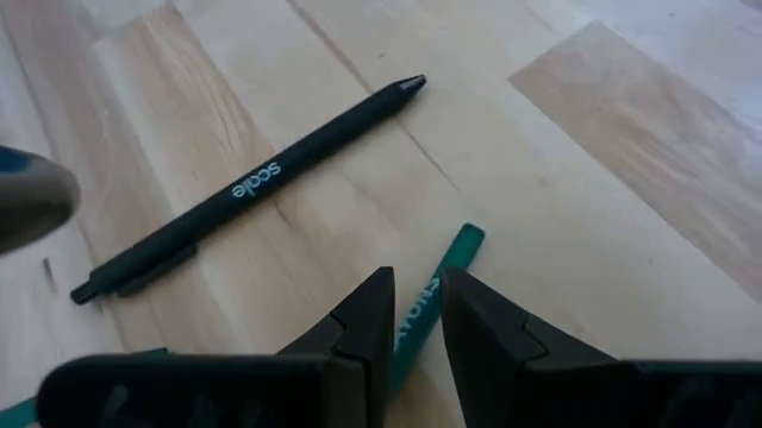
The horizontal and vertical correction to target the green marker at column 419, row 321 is 0 millimeters right and 12 millimeters down.
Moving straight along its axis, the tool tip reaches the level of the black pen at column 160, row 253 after 24 millimeters.
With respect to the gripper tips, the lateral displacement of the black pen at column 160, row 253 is 88 millimeters left.
